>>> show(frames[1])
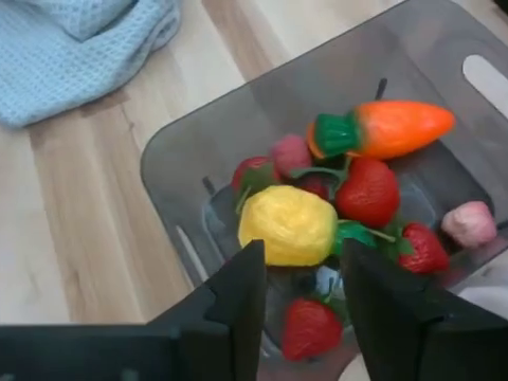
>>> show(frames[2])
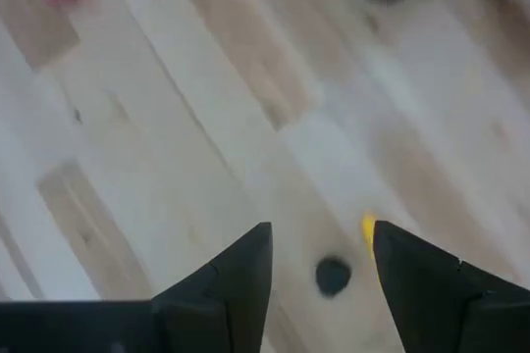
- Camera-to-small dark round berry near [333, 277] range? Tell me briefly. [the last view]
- Estimated at 22 cm.
